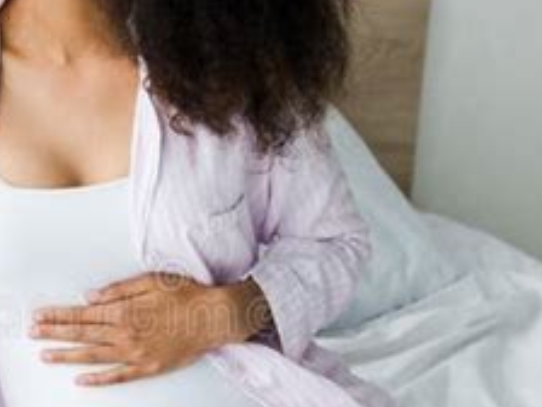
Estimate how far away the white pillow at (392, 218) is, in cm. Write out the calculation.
Endpoints: (340, 113), (344, 334)
Physical size ~ 26.8 cm
Size in pixels = sqrt((344 - 340)**2 + (334 - 113)**2) = 221 px
Focal length ~ 2230 px
Distance = focal length * physical size / size in pixels = 2230 * 26.8 / 221 = 270.4 cm
